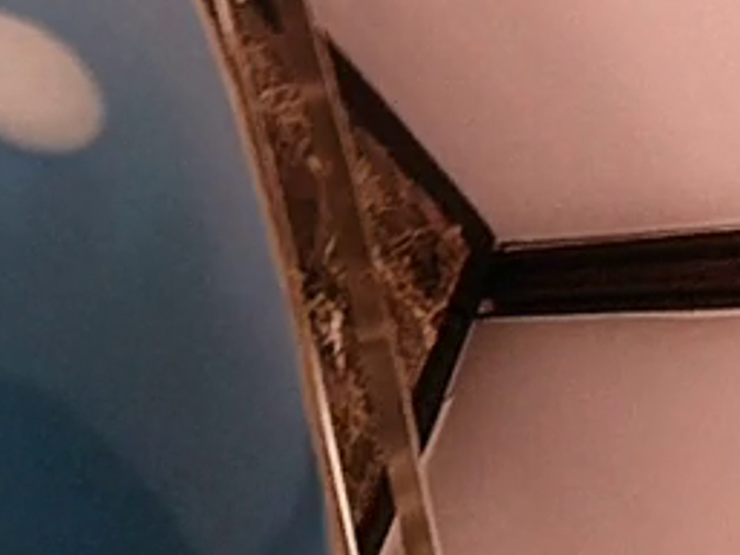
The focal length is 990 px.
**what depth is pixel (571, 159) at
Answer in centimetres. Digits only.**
49.6

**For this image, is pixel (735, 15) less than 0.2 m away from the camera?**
No

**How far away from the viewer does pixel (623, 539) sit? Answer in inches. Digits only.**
18.0

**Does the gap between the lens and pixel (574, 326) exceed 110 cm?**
No

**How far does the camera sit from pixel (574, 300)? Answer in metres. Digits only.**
0.557

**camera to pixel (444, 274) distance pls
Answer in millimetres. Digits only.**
506

